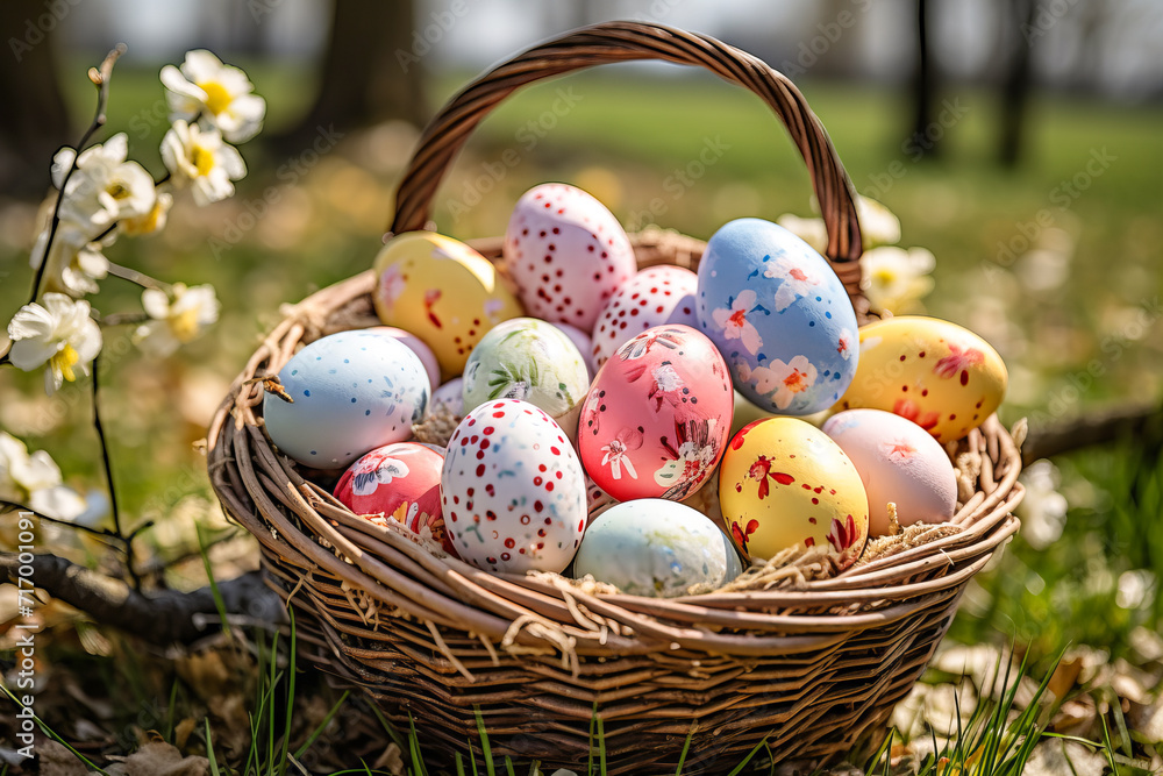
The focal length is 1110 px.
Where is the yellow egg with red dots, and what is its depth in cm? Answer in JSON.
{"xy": [927, 376], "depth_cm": 36.5}
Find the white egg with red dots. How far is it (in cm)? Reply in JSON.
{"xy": [513, 490], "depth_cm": 30.3}
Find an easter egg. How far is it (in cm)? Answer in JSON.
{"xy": [776, 317], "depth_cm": 34.6}
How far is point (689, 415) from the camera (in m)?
0.328
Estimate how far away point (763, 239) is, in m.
0.355
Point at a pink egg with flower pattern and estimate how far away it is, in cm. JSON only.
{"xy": [657, 415], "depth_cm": 32.5}
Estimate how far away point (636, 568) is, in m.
0.303
